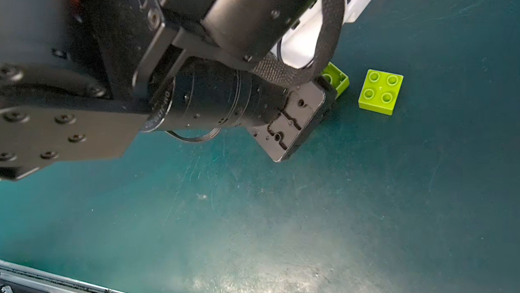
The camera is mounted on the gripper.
The width across the square lime lego works out to 3.3 centimetres.
The camera sees the square lime lego at a depth of 26.9 centimetres.
